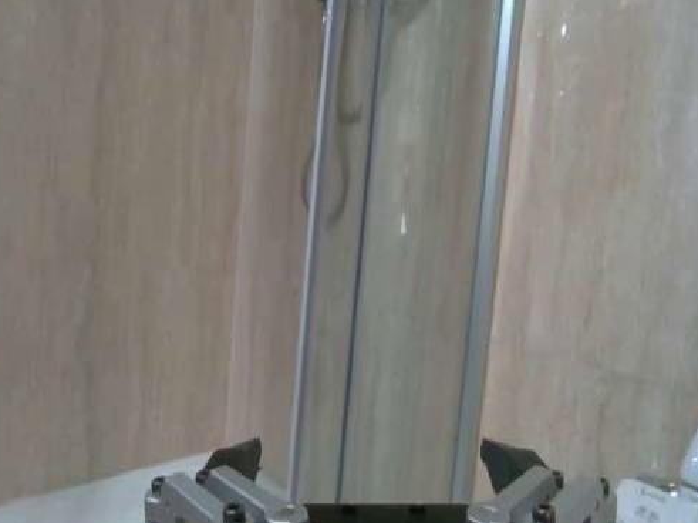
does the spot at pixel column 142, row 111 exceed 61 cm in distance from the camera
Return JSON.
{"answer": true}

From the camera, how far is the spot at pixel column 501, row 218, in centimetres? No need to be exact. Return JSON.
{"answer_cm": 93}

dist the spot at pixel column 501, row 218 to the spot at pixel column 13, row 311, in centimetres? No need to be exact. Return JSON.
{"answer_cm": 109}

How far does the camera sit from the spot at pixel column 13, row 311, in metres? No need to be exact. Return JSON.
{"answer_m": 1.06}

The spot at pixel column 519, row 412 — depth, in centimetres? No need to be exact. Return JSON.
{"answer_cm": 88}

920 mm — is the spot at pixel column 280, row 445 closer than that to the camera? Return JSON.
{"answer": false}

